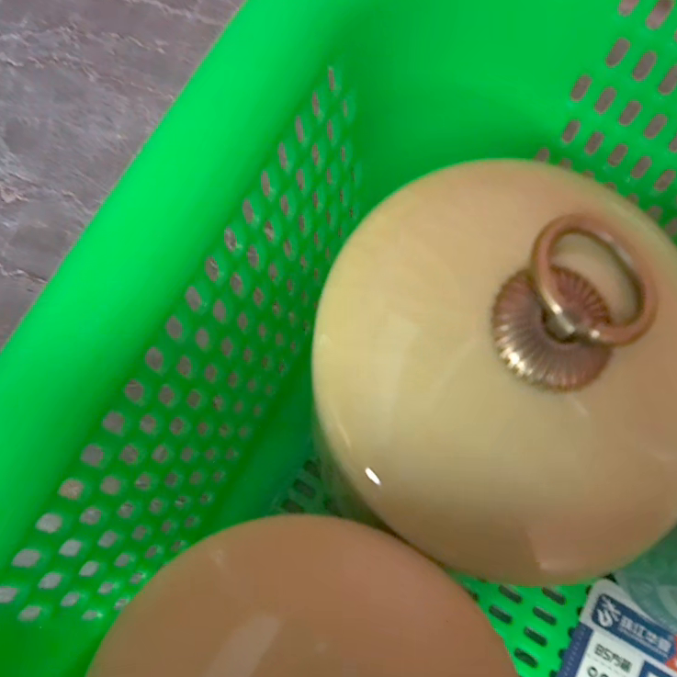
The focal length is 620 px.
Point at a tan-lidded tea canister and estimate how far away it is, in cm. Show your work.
Location: (517, 355)
Edges: (518, 161), (518, 583)
Size in pixels = 583 - 161 = 422 px
Physical size: about 7.5 cm
Depth = focal length * physical size / size in pixels = 620 * 7.5 / 422 = 11.0 cm
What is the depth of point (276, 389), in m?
0.19
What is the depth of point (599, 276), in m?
0.11
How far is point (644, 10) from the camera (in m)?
0.15
